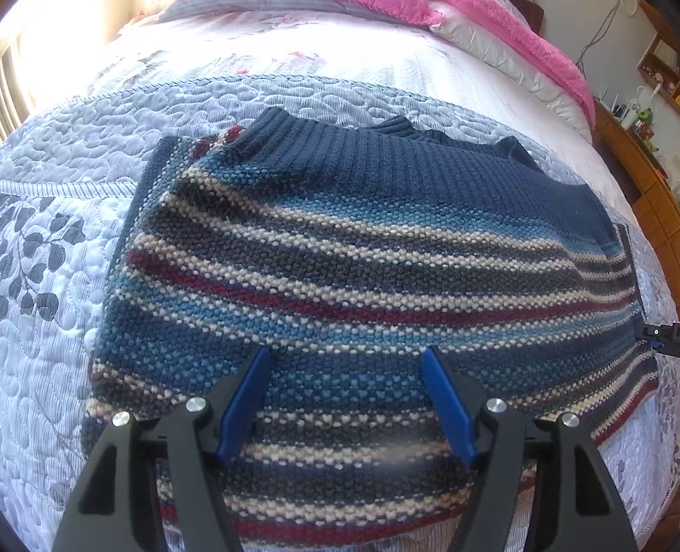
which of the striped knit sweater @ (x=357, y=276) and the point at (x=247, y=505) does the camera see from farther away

The striped knit sweater @ (x=357, y=276) is deeper.

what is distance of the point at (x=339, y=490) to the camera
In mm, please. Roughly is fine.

About 86 mm from the camera.

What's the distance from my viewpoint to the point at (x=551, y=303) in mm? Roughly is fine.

That's 139 mm.

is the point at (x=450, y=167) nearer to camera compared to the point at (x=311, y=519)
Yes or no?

No

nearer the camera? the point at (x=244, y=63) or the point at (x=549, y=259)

the point at (x=549, y=259)

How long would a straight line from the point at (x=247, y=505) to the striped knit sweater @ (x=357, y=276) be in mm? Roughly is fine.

The distance is about 118 mm.

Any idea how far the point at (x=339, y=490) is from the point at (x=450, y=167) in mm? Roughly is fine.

About 211 mm, straight-line.

